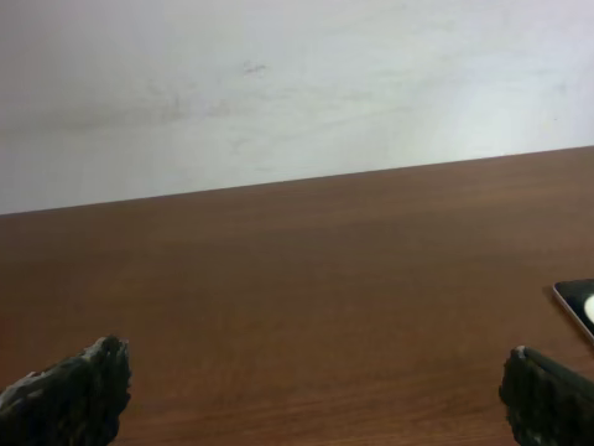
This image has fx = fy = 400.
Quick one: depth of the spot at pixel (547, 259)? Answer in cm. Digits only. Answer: 38.5
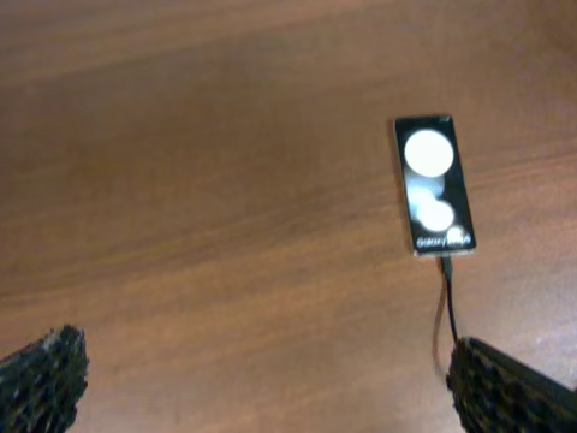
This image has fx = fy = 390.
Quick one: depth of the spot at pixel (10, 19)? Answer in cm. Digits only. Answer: 49.6
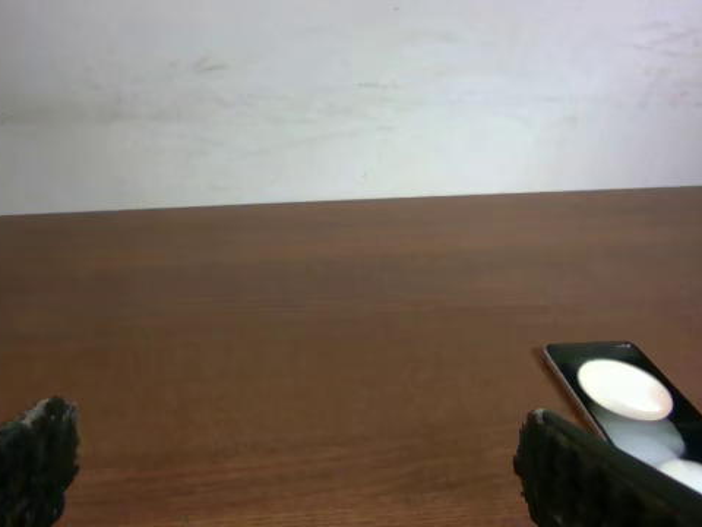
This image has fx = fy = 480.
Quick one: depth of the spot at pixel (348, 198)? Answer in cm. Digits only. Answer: 63.4
